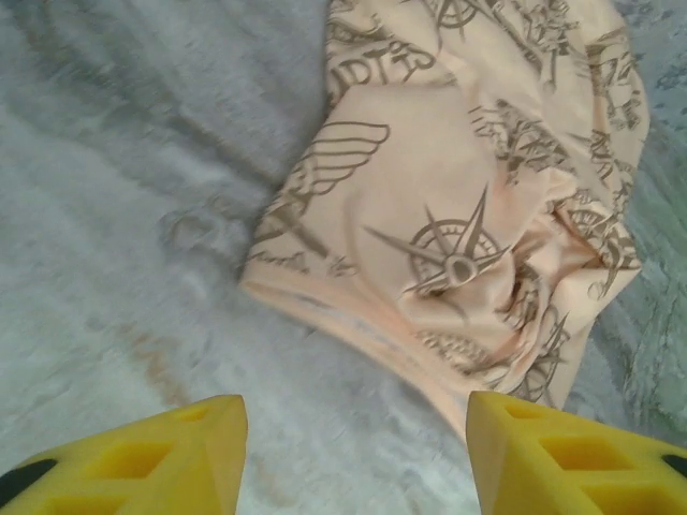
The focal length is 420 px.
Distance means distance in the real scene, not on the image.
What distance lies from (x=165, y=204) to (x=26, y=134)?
67 mm

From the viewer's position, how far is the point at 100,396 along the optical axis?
18.7 cm

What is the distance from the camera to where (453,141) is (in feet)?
0.959

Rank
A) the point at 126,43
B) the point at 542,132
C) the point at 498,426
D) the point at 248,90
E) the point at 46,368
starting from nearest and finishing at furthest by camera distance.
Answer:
the point at 498,426 → the point at 46,368 → the point at 126,43 → the point at 248,90 → the point at 542,132

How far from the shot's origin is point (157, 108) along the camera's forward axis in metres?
0.226

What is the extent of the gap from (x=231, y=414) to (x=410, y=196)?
8.17 inches

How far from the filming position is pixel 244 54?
0.853 feet

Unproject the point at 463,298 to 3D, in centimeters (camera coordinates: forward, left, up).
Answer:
(26.6, -7.2, -2.6)

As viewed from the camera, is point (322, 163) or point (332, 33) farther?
point (332, 33)

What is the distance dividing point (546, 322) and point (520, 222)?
0.073m

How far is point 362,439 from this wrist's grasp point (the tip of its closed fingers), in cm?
16.8

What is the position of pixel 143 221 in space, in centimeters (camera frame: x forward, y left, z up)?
(21.1, 10.3, 1.8)

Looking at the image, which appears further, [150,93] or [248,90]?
[248,90]

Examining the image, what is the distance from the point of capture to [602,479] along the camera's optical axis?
0.057m

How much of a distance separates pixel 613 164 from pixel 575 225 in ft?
0.545

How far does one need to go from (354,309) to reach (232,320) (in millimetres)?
73

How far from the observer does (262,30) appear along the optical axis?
270 millimetres

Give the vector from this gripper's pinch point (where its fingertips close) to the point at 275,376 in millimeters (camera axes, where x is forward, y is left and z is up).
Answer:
(135, 41, -29)

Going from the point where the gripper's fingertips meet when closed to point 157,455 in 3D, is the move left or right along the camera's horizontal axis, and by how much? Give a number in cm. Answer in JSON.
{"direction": "left", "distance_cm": 3.4}

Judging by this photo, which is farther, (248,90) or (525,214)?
(525,214)

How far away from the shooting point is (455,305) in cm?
26.2

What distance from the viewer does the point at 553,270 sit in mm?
319

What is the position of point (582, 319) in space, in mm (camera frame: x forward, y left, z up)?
(321, -179, -47)

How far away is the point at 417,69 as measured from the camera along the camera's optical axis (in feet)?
1.007

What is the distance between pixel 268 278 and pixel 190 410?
157 millimetres

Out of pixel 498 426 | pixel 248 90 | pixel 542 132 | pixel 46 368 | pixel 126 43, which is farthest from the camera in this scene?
pixel 542 132

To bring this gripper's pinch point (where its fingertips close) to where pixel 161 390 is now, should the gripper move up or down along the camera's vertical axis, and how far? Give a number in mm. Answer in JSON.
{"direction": "down", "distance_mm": 28}
